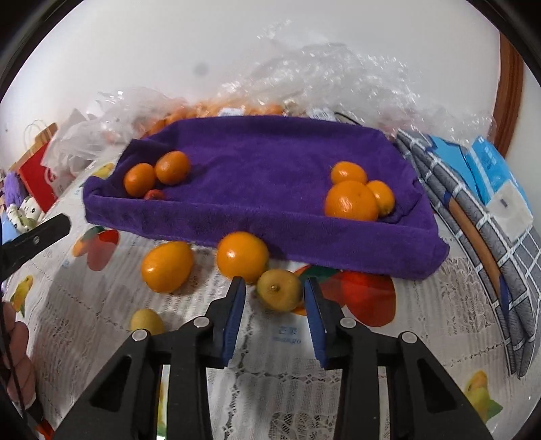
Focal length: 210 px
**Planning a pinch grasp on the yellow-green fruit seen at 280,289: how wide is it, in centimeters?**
2.6 centimeters

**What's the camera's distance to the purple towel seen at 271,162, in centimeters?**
I'd estimate 23.6 centimeters.

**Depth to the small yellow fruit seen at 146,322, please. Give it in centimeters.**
About 10.0 centimeters.

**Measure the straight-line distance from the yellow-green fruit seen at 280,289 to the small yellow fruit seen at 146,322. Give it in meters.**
Somewhere around 0.084 meters.

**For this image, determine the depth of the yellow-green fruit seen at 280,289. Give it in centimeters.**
The depth is 10.9 centimeters.

